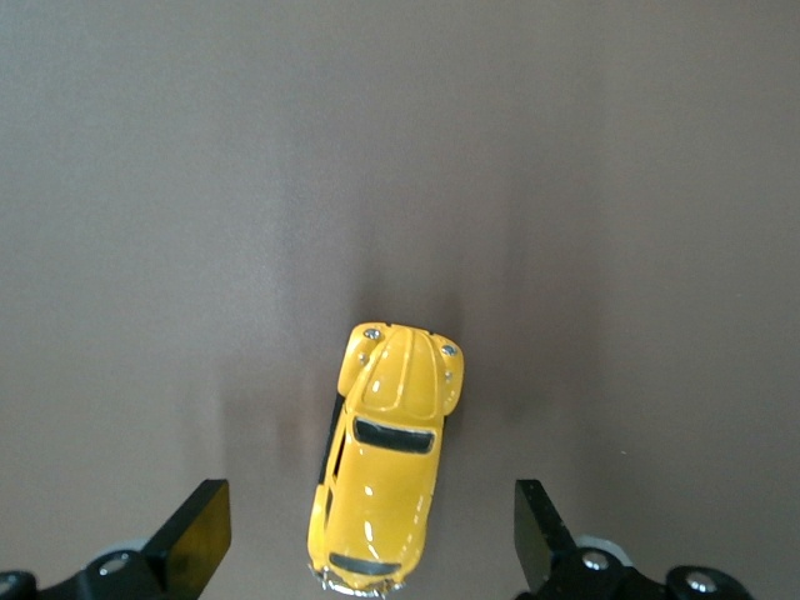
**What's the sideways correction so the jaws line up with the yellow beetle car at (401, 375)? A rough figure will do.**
10mm right.

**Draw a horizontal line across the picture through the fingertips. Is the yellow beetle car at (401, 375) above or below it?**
Above.

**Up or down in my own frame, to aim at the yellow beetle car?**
Up.

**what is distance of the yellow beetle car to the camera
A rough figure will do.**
173mm.

